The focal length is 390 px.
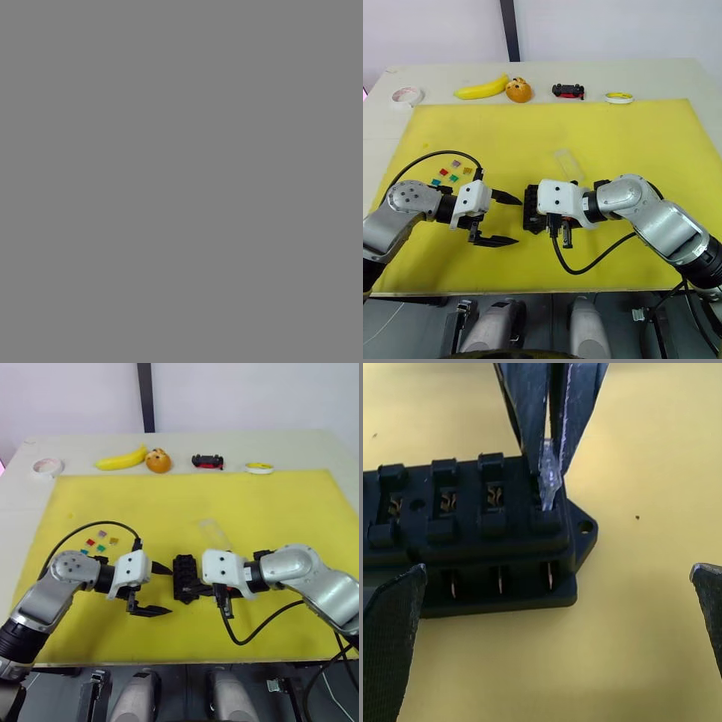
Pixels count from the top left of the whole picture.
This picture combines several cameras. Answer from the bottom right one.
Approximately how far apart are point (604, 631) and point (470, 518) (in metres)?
0.055

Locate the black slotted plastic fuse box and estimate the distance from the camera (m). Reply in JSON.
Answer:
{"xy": [427, 531], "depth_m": 0.112}

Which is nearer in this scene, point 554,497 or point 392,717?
point 392,717

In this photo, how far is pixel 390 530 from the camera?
0.113 m

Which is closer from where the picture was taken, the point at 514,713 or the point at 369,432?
the point at 514,713

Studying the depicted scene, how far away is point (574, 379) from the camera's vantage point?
9.3cm

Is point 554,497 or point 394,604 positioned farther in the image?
point 554,497

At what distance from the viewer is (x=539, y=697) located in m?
0.116

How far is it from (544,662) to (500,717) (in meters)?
0.021

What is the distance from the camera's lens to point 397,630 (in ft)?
0.264

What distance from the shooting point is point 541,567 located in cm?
12.3

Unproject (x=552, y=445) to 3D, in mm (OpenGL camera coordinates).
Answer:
(2, 25, -102)

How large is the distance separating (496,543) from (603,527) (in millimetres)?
52

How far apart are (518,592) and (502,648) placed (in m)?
0.019

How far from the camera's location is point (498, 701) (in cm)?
11.6

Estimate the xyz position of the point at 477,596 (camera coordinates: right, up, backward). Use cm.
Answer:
(-2.1, -1.7, -12.5)

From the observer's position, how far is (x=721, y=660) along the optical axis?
0.301 ft

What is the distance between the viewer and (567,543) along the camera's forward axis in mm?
114
